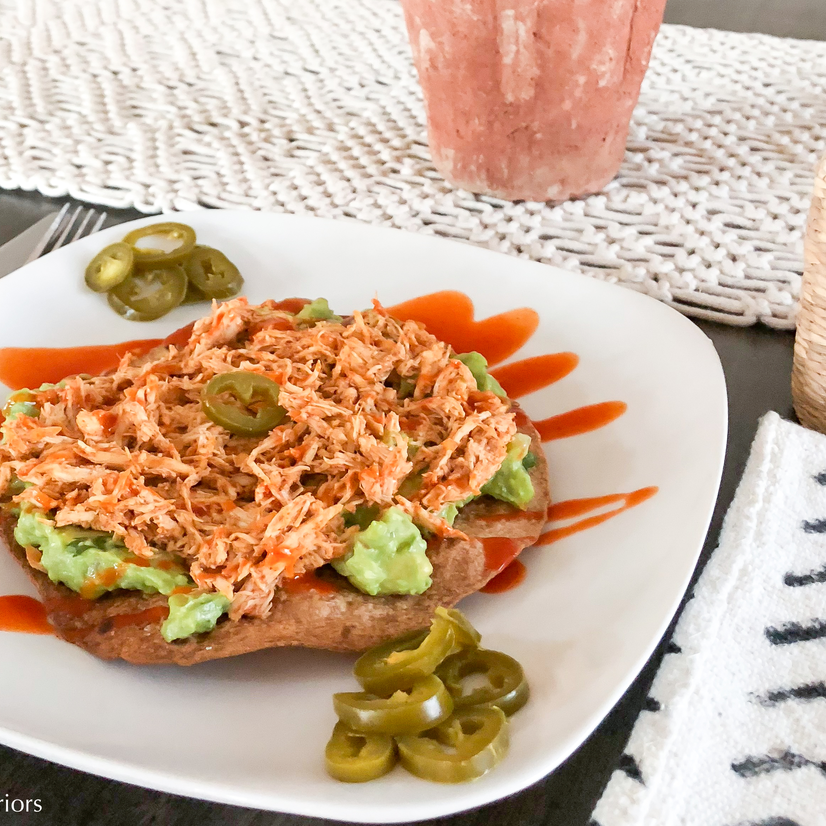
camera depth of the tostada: 41 cm
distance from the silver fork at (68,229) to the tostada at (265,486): 20 cm
